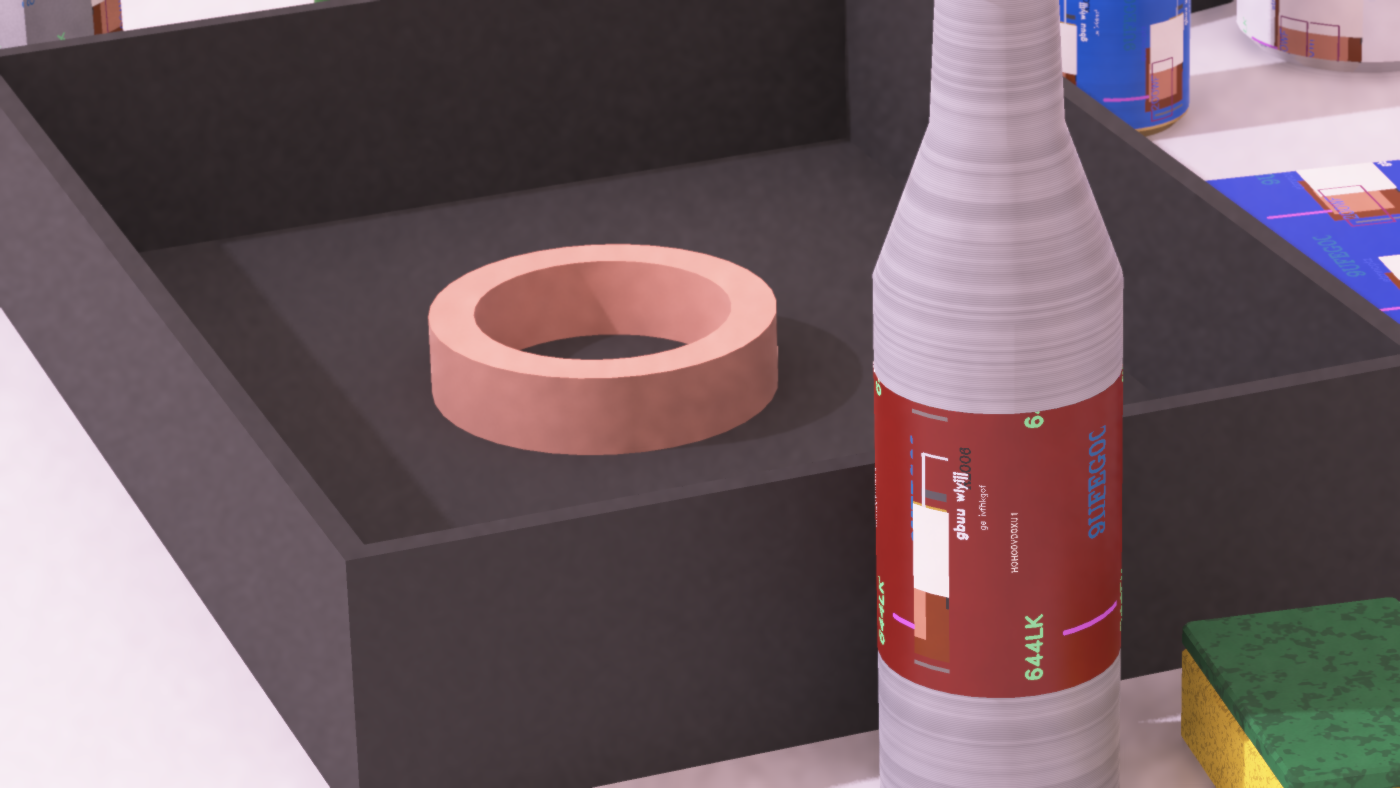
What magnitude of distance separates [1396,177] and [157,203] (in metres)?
0.39

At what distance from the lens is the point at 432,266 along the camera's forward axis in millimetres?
1585

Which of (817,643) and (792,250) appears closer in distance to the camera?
(817,643)

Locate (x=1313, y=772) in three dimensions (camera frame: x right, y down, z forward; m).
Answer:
(0.145, 0.090, 1.196)

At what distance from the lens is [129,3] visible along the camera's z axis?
1835mm

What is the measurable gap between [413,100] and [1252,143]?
281 mm

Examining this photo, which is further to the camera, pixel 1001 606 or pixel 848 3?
pixel 848 3

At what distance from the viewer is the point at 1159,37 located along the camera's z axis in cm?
166.6

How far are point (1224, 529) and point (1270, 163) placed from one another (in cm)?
36.7

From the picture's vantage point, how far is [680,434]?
4.765ft

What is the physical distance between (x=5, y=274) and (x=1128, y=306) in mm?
347

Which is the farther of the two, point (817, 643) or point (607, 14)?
point (607, 14)

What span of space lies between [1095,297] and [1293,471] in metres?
0.14

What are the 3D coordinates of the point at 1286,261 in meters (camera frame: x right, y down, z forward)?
(0.160, -0.036, 1.380)

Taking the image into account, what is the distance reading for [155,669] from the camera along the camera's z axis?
4.386 feet

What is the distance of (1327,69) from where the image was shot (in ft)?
5.70

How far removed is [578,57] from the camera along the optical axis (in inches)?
64.31

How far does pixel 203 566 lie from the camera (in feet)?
4.48

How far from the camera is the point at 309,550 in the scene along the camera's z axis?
125.2cm

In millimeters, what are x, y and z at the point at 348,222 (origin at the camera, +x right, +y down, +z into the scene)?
(-113, -55, 1622)

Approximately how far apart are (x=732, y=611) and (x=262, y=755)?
128 millimetres
